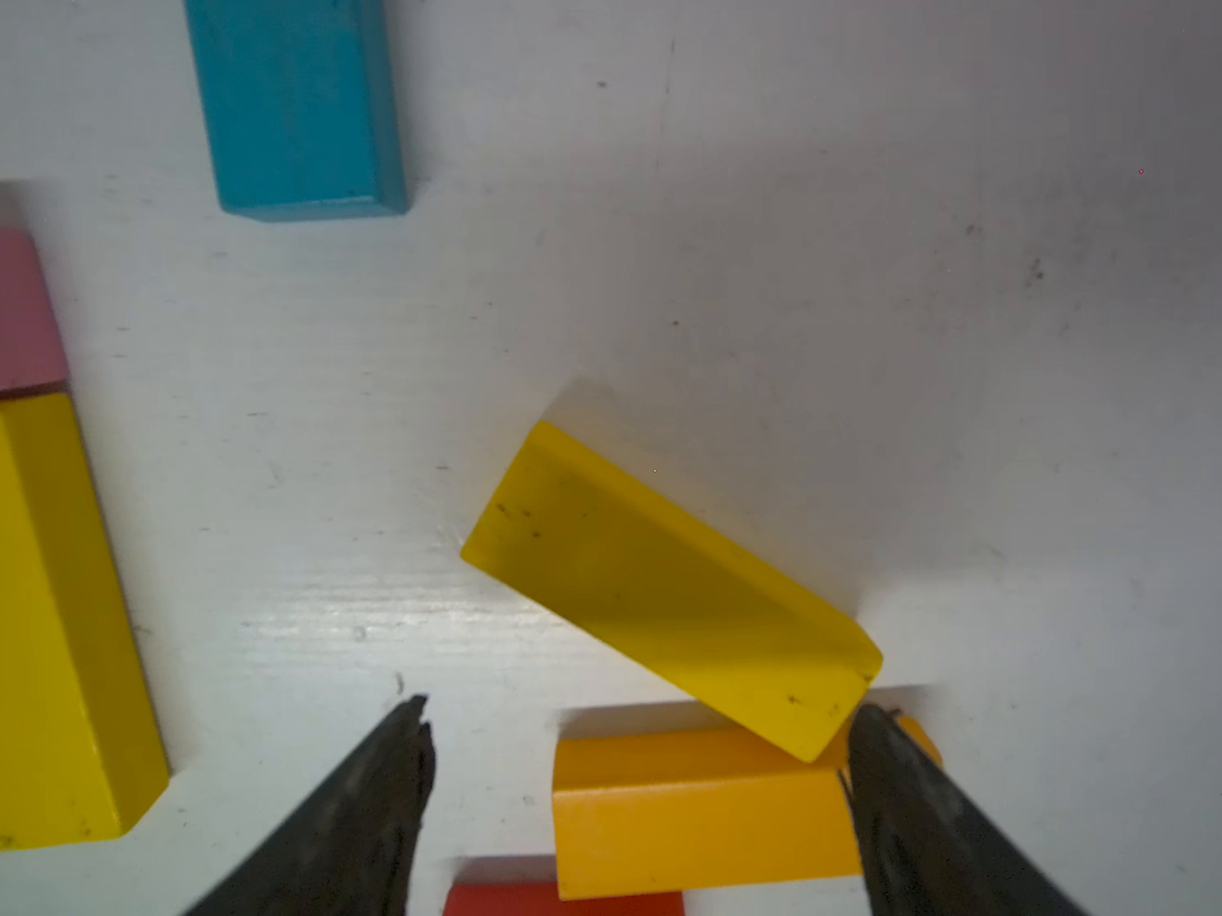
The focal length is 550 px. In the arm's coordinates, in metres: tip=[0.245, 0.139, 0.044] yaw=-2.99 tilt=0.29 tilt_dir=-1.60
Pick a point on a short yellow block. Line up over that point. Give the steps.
Short yellow block: at (674, 593)
Where the gripper would land: (617, 662)
Gap right in the image: about 0.011 m
Gap up in the image: about 0.014 m
Image right, in the arm's axes = (cos(yaw), sin(yaw)) = (cos(-2.99), sin(-2.99)) = (-0.989, -0.151)
Image up, in the arm's axes = (-sin(yaw), cos(yaw)) = (0.151, -0.989)
Move = gap right * image right + gap up * image up = 0.011 * (-0.989, -0.151) + 0.014 * (0.151, -0.989) = (-0.009, -0.016) m
Goal = tip + move = (0.245, 0.139) + (-0.009, -0.016) = (0.236, 0.123) m
Length of the move = sqrt((-0.009)^2 + (-0.016)^2) = 0.018 m
Lined up before moving (within 0.02 m)? 0.018 < 0.02, so yes
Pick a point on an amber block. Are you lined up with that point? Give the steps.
Amber block: at (694, 811)
Where the gripper would land: (617, 662)
Gap right in the image: about 0.018 m
Gap up in the image: about -0.035 m
Image right, in the arm's axes = (cos(yaw), sin(yaw)) = (cos(-2.99), sin(-2.99)) = (-0.989, -0.151)
Image up, in the arm's axes = (-sin(yaw), cos(yaw)) = (0.151, -0.989)
Move = gap right * image right + gap up * image up = 0.018 * (-0.989, -0.151) + (-0.035) * (0.151, -0.989) = (-0.023, 0.032) m
Goal = tip + move = (0.245, 0.139) + (-0.023, 0.032) = (0.222, 0.171) m
Length of the move = sqrt((-0.023)^2 + 0.032^2) = 0.039 m
Lined up (within 0.02 m)? 0.039 >= 0.02, so no
